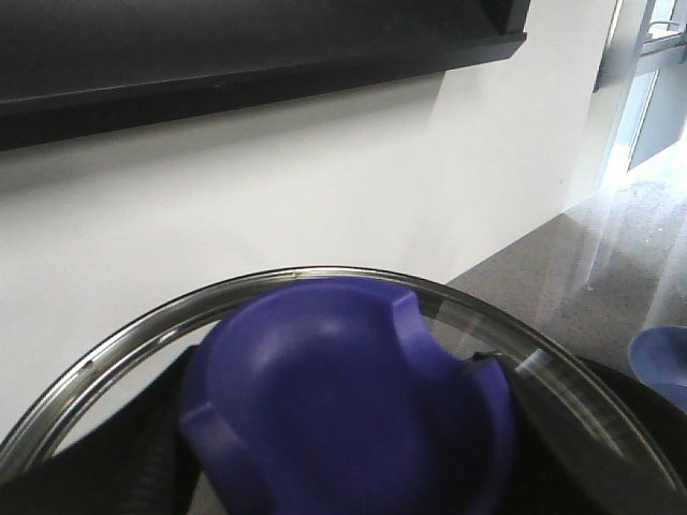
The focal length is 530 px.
Estimate how far from the lens pixel column 103, row 20 is. No need to be exact. Reply in plain English. That's 25 cm.
Could you figure out which of pixel column 85, row 93 and pixel column 523, row 468 is farther away? Reply in plain English. That would be pixel column 85, row 93.
For this image, determine the depth of pixel column 246, row 277. No need to be exact. Reply in plain English. The camera is 19 cm from pixel column 246, row 277.
Estimate the camera's range to pixel column 62, row 115. No need to be exact. Reply in plain English. I'd say 24 cm.
Where along the depth axis is pixel column 405, row 494, counting from the camera? No need to be exact. Reply in plain English. Looks like 9 cm.
Would you say pixel column 185, row 133 lies more than 76 cm from where the camera is? Yes or no? No.
